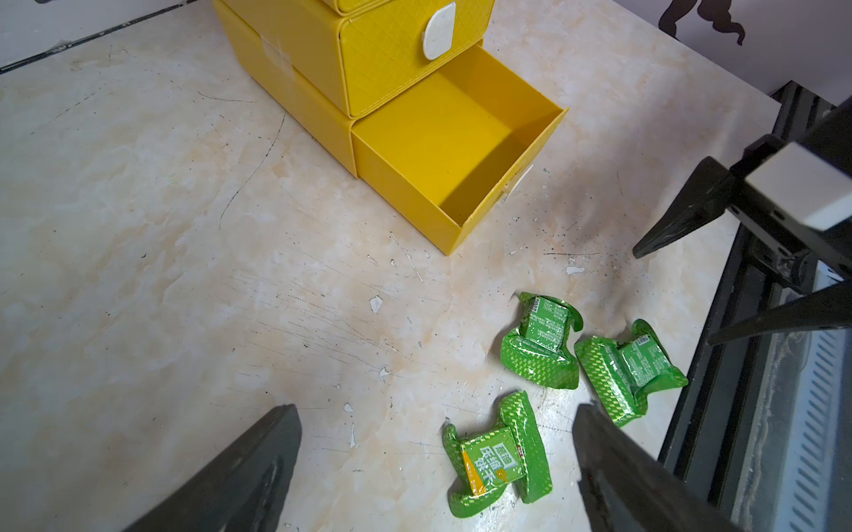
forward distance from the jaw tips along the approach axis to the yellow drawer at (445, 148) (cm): 29.5
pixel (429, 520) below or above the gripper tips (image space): below
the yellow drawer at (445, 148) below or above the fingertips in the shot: above
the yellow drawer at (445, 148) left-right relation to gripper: right
